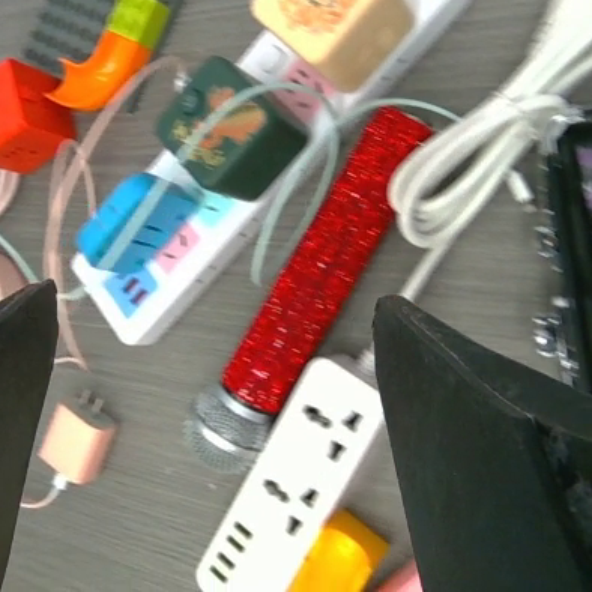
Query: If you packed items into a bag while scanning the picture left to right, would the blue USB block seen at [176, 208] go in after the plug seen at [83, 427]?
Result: yes
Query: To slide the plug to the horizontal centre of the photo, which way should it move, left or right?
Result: right
